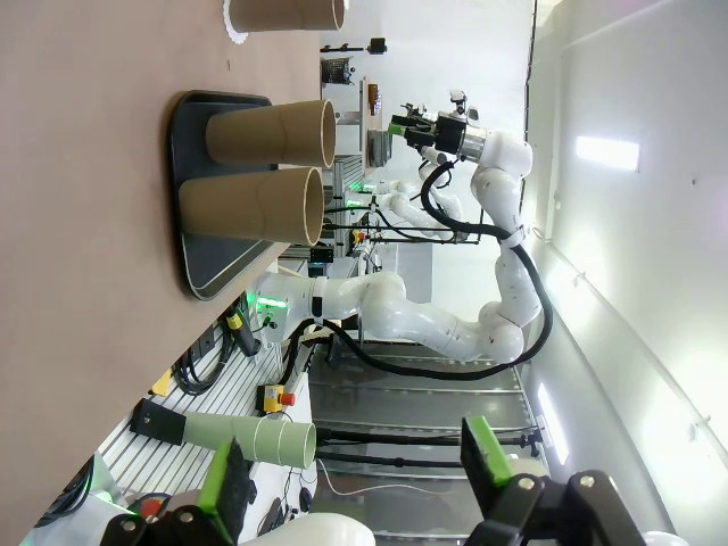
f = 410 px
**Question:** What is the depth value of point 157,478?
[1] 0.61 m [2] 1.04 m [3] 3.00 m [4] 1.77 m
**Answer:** 1

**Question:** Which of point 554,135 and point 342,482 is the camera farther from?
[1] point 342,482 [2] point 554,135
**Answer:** 2

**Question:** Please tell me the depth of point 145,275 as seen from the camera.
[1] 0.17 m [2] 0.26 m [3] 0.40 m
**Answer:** 3

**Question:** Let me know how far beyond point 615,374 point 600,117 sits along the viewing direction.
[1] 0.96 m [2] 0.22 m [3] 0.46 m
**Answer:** 3

